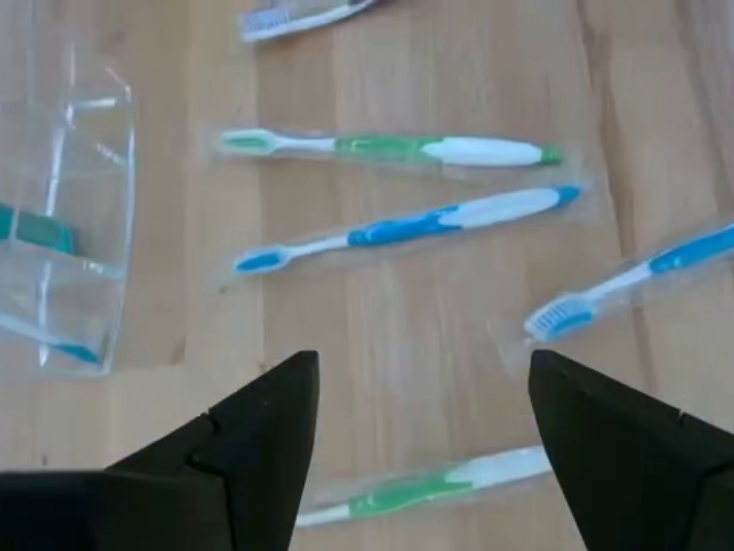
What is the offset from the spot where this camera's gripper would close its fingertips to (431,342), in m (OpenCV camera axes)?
(0.021, 0.013, 0.138)

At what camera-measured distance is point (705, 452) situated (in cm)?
6.1

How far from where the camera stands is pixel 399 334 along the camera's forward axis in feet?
0.824

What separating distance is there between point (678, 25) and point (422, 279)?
0.188 metres

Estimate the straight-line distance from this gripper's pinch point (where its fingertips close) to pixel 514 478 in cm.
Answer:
14.5

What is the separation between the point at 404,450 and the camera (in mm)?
240

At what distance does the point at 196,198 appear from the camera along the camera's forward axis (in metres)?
0.289

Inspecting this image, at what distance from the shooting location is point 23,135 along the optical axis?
324 mm

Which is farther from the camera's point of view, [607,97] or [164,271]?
[164,271]

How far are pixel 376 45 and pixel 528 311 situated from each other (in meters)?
0.173

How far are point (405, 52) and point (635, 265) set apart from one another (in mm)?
169

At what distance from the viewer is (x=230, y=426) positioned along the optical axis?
7.1cm

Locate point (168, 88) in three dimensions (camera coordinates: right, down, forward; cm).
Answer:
(-12.3, -11.6, 30.9)

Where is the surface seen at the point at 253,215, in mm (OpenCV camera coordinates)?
(-64, -34, 280)

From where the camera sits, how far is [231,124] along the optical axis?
295mm

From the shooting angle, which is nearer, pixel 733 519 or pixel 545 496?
pixel 733 519

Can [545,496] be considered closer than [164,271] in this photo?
Yes

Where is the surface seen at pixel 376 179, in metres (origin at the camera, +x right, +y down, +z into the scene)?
(0.006, -0.052, 0.269)

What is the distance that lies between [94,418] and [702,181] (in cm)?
34.1

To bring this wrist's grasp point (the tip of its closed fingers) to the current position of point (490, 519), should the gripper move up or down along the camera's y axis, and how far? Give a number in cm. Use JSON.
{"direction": "down", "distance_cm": 9.3}

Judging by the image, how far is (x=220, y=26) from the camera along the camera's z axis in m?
0.310

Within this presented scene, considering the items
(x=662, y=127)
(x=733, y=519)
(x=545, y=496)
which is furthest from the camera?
(x=662, y=127)

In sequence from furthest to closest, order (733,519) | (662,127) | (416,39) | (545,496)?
(416,39)
(662,127)
(545,496)
(733,519)

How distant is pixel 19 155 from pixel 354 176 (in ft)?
0.736

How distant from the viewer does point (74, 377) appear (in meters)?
0.282

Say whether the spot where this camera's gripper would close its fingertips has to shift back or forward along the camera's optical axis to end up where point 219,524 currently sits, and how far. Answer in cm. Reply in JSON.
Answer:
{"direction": "back", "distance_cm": 5.1}

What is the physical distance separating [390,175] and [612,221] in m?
0.115
